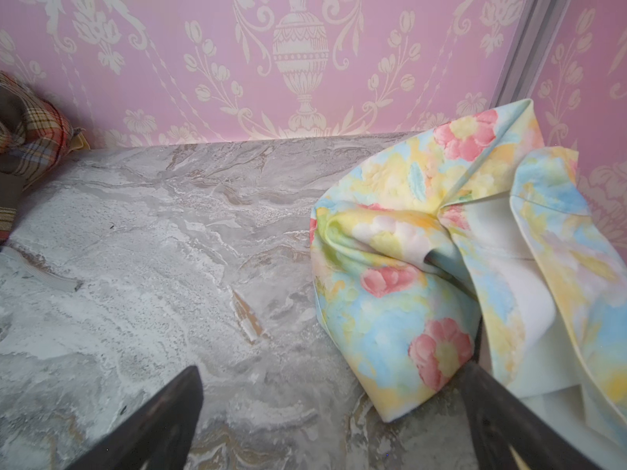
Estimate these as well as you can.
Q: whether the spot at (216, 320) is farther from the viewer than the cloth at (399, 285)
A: Yes
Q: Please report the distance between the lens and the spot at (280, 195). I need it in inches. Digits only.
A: 12.7
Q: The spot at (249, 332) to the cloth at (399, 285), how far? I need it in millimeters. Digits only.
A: 115
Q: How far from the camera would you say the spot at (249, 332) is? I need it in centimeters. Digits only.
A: 20.2
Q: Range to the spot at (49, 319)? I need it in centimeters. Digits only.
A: 22.5
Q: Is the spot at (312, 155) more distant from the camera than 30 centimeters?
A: Yes
